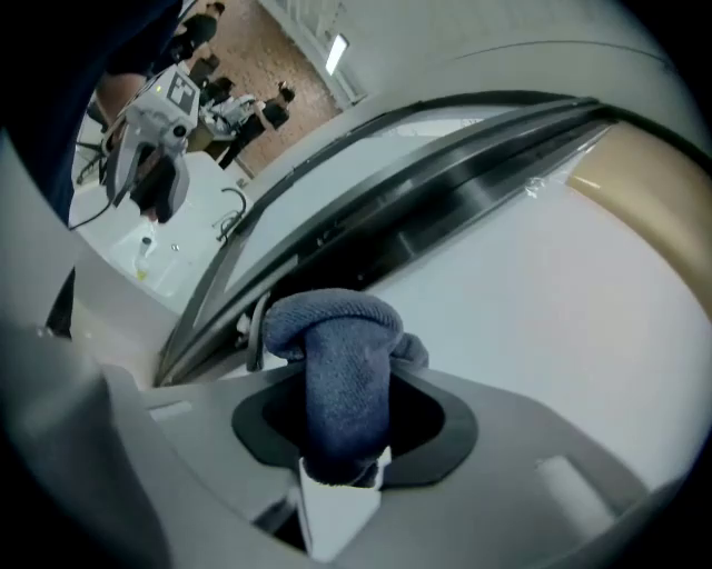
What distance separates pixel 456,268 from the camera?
16.5 cm, roughly.
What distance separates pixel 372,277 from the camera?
20.8 cm, roughly.
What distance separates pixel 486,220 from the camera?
17.5 cm, roughly.
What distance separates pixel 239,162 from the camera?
258.1 cm, roughly.
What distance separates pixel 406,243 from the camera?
20.7 cm, roughly.
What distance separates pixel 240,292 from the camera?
29.7 cm, roughly.
